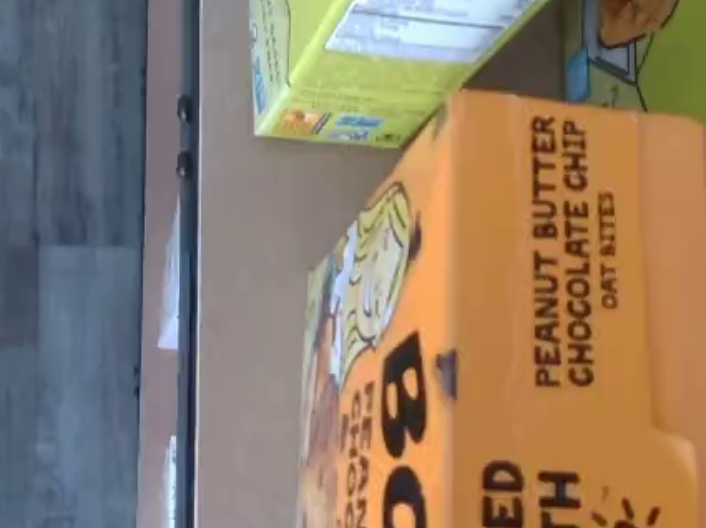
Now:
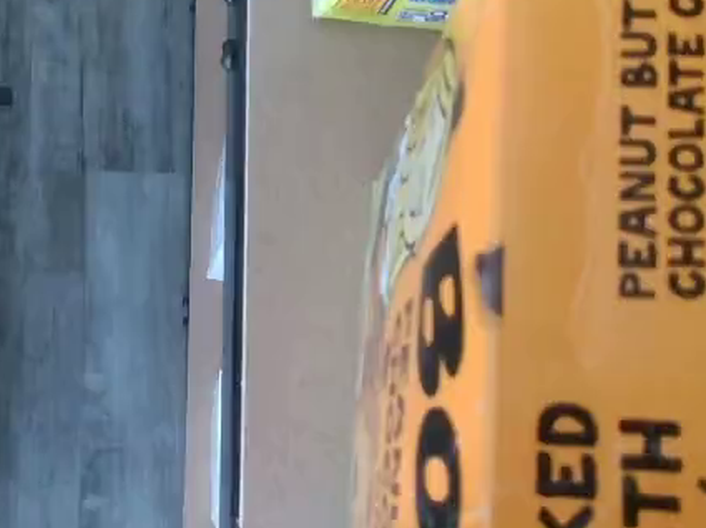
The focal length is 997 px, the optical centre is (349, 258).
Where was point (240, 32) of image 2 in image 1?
[192, 145]
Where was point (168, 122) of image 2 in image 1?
[120, 198]
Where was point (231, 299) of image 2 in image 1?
[186, 375]
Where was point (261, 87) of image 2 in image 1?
[212, 194]
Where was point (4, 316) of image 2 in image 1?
out of view
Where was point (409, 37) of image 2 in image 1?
[336, 151]
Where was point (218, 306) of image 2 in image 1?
[168, 375]
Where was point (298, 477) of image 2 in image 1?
out of view
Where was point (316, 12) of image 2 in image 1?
[257, 132]
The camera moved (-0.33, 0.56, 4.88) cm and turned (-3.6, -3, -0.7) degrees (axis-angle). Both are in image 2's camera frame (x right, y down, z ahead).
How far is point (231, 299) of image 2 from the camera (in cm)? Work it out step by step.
Same point in image 1: (186, 375)
Lens distortion: small
With the camera's turn undone = (186, 375) rotated by (3.6, 3, 0.7) degrees = (239, 310)
Disparity in y = 310 − 299 = 11 px
Pixels from centre = 310 − 258 = 52 px
Depth = (focal length × move down − pixels from centre × move ahead) / disparity = (997 × 0.56 − 52 × 4.88) / 11 = (558.32 − 253.76) / 11 = 304.56 / 11 = 27.7 cm
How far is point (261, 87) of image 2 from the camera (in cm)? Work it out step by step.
Same point in image 1: (212, 194)
Lens distortion: small
With the camera's turn undone = (212, 194) rotated by (3.6, 3, 0.7) degrees = (265, 130)
Disparity in y = 130 − 87 = 43 px
Pixels from centre = 130 − 258 = -128 px
Depth = (focal length × move down − pixels from centre × move ahead) / disparity = (997 × 0.56 − (-128) × 4.88) / 43 = (558.32 − (-624.64)) / 43 = 1182.96 / 43 = 27.5 cm
